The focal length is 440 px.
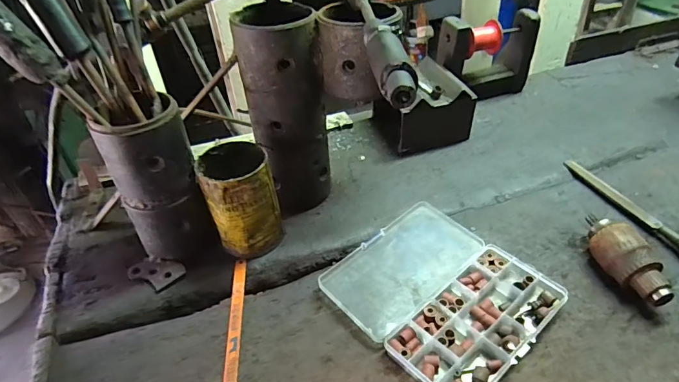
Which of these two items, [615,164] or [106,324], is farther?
[615,164]

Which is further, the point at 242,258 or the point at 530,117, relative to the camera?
the point at 530,117

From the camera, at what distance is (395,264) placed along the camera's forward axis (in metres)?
0.479

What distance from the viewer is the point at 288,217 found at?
54.8cm

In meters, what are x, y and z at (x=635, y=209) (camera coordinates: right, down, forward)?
(0.362, 0.023, 0.512)

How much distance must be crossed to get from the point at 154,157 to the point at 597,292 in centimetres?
46.7

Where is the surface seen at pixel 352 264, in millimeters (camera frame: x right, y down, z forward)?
(15, 82, 479)

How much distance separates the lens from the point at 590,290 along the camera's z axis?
443 mm

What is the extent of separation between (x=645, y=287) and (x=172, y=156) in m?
0.483

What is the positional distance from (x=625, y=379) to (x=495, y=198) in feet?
0.830

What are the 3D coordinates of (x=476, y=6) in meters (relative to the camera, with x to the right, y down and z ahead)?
(0.372, -0.498, 1.173)

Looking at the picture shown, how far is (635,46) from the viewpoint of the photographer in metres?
0.876

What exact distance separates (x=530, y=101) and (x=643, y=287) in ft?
1.366

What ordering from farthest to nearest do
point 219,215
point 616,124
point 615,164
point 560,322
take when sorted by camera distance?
1. point 616,124
2. point 615,164
3. point 219,215
4. point 560,322

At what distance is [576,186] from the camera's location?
567 mm

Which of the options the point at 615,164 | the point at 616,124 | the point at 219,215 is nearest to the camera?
the point at 219,215

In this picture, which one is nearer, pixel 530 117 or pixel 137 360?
pixel 137 360

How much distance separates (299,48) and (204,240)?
0.776 feet

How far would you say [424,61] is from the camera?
0.685 m

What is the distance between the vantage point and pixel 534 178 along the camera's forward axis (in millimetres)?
581

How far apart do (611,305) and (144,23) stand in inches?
22.16

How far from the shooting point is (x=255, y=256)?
508 mm

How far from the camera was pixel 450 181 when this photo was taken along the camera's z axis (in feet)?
1.937
